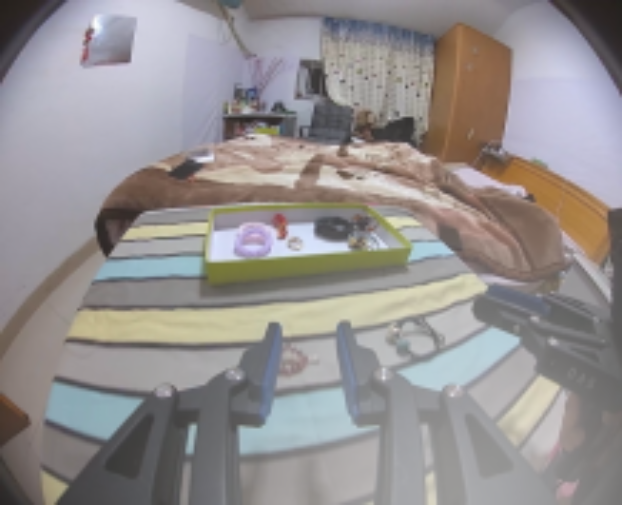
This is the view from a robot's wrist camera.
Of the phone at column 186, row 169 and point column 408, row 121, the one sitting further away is point column 408, row 121.
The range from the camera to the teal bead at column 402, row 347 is 0.212 meters.
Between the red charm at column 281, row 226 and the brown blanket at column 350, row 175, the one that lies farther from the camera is the brown blanket.
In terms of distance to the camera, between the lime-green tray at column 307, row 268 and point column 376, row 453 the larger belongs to the lime-green tray at column 307, row 268.
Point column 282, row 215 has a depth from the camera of 0.395 meters.
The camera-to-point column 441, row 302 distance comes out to 0.275 meters.
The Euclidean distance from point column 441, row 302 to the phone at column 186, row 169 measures 0.909 meters.
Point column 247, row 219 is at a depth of 0.378 meters.
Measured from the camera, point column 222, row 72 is 1.762 meters away.
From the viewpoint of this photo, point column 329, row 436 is 0.143 meters away.
